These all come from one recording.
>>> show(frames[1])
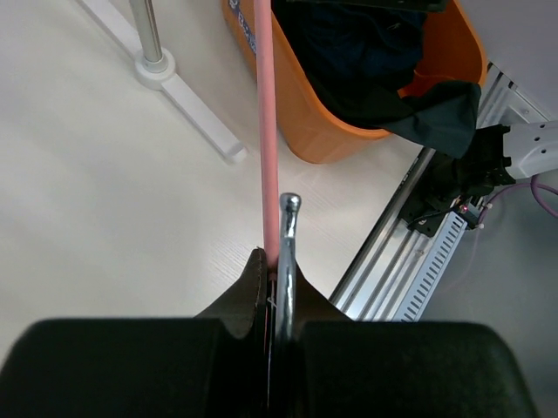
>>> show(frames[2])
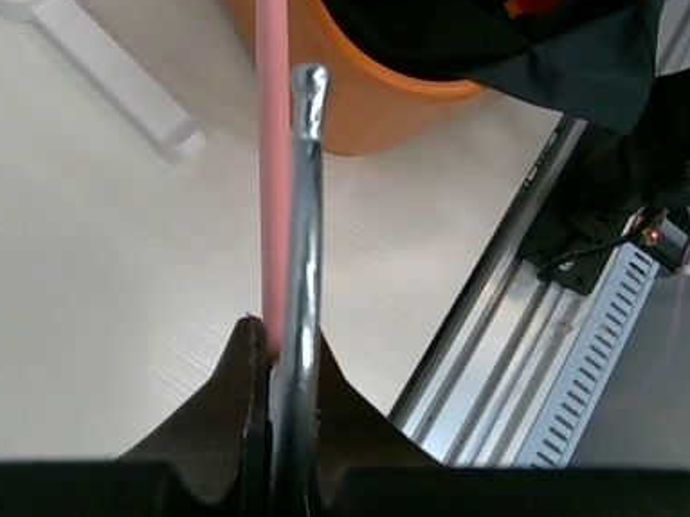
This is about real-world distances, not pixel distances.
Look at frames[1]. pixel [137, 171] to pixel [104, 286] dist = 160 mm
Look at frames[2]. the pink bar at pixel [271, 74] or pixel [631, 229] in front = The pink bar at pixel [271, 74]
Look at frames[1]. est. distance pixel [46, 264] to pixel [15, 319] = 70 mm
